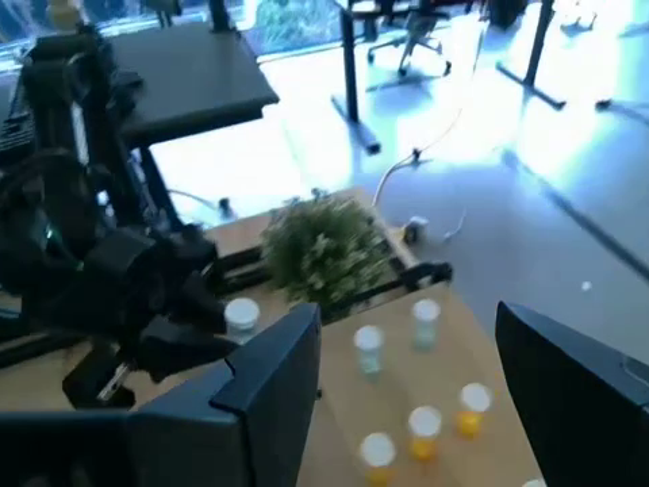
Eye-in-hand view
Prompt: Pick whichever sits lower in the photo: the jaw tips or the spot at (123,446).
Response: The spot at (123,446).

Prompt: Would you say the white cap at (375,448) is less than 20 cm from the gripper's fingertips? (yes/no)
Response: No.

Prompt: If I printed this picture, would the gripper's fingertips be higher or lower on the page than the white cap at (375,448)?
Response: Higher.

